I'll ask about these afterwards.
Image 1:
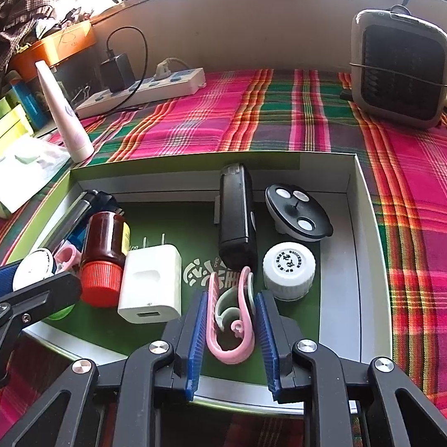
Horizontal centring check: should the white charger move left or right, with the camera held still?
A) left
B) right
B)
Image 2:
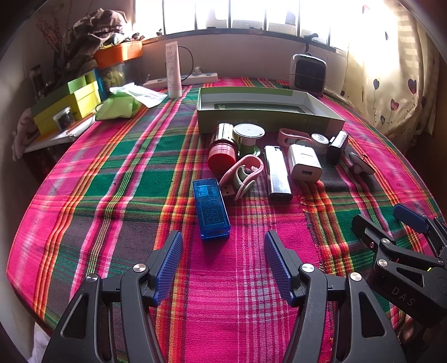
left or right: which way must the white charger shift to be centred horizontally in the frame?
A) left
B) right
A)
